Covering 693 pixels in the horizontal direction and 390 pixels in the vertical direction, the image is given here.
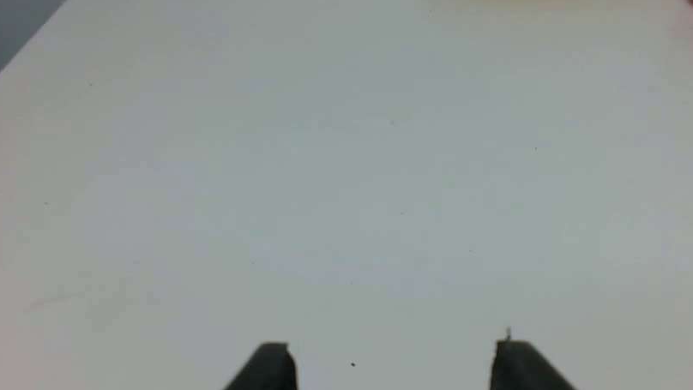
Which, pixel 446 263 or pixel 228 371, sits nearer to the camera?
pixel 228 371

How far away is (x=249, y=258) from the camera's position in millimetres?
319

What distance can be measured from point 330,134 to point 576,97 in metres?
0.126

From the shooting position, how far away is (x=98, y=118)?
0.404m

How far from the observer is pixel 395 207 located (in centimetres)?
33.6

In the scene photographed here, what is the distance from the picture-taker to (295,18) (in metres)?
0.473

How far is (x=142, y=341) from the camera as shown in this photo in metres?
0.291

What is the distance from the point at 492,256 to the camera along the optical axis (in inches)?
12.18

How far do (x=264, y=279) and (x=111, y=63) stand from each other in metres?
0.201

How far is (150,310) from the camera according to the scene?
302mm

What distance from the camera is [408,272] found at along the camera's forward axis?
30.6 cm

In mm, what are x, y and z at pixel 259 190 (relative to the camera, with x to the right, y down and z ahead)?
(-39, -2, 352)

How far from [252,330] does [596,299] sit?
13.0 centimetres

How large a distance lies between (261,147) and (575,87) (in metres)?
0.164

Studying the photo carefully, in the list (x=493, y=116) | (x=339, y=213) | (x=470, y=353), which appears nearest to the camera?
(x=470, y=353)

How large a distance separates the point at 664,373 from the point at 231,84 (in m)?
0.263

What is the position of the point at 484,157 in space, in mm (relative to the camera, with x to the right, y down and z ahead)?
(64, -18, 358)

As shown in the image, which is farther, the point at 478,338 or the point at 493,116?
the point at 493,116

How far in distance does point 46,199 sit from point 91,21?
6.60 inches

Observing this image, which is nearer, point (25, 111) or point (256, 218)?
point (256, 218)

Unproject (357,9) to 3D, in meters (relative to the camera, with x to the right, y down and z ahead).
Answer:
(0.007, -0.113, 0.475)

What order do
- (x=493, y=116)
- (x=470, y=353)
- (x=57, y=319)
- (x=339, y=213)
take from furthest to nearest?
(x=493, y=116) → (x=339, y=213) → (x=57, y=319) → (x=470, y=353)

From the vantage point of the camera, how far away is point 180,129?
0.392 m
